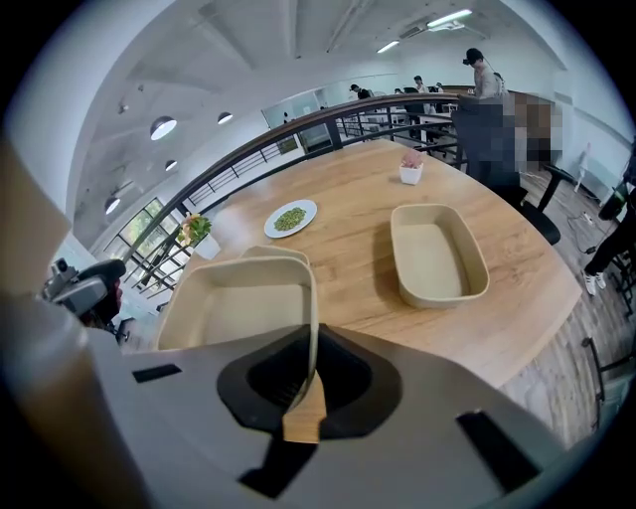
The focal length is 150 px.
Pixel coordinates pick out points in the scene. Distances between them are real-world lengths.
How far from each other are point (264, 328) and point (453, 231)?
0.30 m

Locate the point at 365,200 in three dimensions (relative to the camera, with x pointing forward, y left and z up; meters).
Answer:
(0.358, -0.117, 0.127)

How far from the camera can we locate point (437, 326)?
0.15 metres

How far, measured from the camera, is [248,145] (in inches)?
30.60

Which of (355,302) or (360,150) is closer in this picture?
(355,302)

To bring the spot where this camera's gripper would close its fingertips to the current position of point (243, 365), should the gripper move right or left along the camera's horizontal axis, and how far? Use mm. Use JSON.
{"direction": "left", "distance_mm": 27}

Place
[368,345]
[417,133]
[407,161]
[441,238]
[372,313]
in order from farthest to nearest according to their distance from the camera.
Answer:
[417,133] → [407,161] → [441,238] → [372,313] → [368,345]

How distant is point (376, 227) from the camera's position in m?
0.29

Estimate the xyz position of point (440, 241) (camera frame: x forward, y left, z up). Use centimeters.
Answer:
(21.2, -20.6, 1.7)

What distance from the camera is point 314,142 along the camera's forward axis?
16.256 ft

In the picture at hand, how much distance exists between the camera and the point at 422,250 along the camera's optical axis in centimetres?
21.5

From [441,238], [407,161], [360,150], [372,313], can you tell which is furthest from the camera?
[360,150]

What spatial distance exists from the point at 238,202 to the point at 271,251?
1.936 ft

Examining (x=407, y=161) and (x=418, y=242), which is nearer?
(x=418, y=242)

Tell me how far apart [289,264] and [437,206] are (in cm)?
26.0

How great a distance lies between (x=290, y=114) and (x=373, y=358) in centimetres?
712.8

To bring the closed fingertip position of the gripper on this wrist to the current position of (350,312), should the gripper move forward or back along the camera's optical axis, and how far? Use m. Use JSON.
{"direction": "forward", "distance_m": 0.093}

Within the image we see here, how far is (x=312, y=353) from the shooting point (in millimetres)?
95

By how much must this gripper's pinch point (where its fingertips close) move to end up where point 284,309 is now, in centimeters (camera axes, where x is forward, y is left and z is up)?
(3.7, 2.7, -0.6)

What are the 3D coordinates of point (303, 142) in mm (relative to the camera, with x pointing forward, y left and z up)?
(4942, 569, 4096)

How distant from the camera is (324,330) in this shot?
0.10 meters

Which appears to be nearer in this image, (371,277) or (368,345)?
(368,345)

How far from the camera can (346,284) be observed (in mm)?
230

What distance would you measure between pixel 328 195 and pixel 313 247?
0.669 ft

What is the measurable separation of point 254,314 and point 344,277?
146mm

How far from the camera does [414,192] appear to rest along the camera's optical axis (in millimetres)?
321

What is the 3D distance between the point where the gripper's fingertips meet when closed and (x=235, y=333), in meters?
0.10
